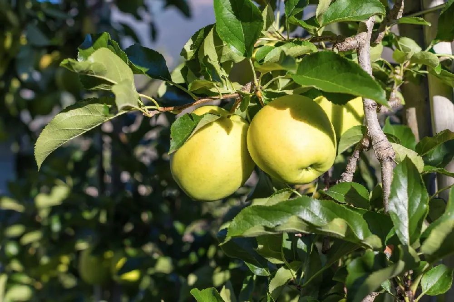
est. length of the green leaf at column 304, row 221:
10.6 cm
est. length of the cluster of apples at column 263, row 145:
16.9 cm
breadth of the thin twig at column 355, row 158:
0.7 cm
the ripe apple at column 214, row 157 physical width:
8.1 cm
closer: the ripe apple at column 214, row 157 or the green leaf at column 304, row 221:
the green leaf
